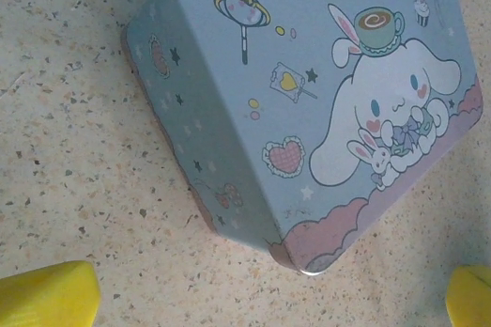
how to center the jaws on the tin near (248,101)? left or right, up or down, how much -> Left 9 mm, then up 28 mm.
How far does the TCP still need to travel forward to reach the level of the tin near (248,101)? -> About 56 mm.
